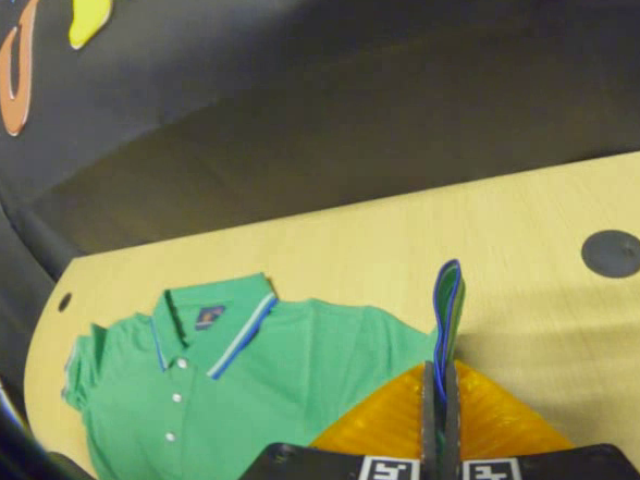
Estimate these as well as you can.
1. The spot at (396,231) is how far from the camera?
343 millimetres
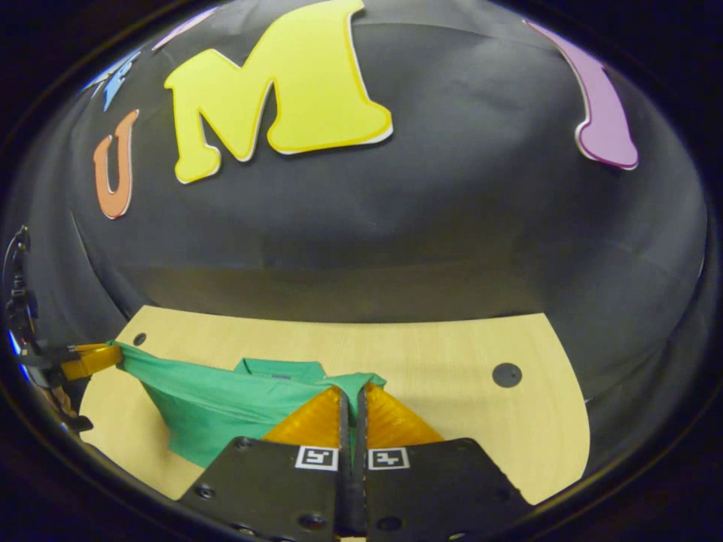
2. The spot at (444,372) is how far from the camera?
355 millimetres
